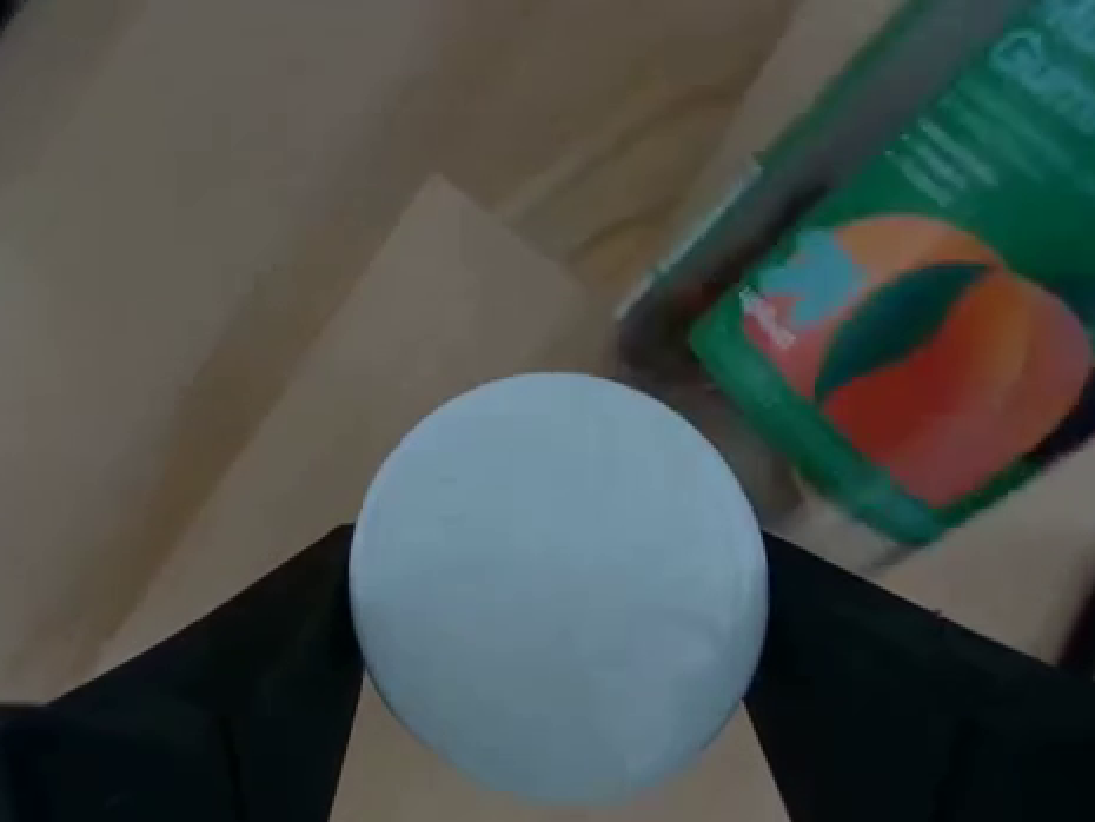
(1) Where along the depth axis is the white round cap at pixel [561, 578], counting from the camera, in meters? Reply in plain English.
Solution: The camera is separated from the white round cap at pixel [561, 578] by 0.084 meters.
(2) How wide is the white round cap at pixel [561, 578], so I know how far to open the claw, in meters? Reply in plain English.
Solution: From the image, the width of the white round cap at pixel [561, 578] is estimated at 0.047 meters.
